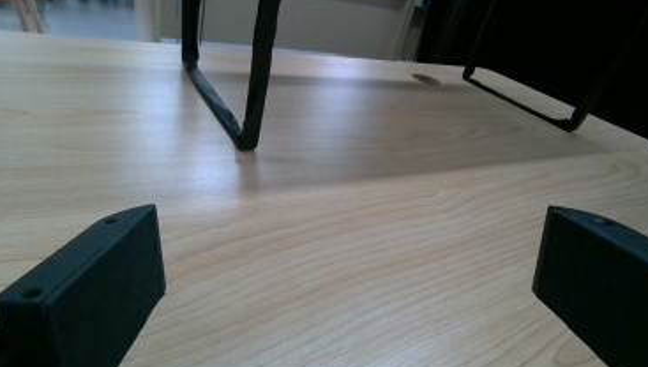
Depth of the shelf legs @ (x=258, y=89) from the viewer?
26.3 centimetres.

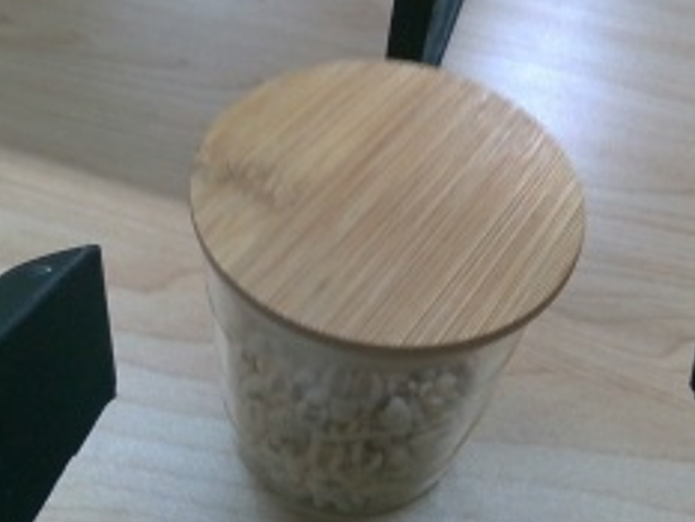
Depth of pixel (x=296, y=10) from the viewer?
27.3 centimetres.

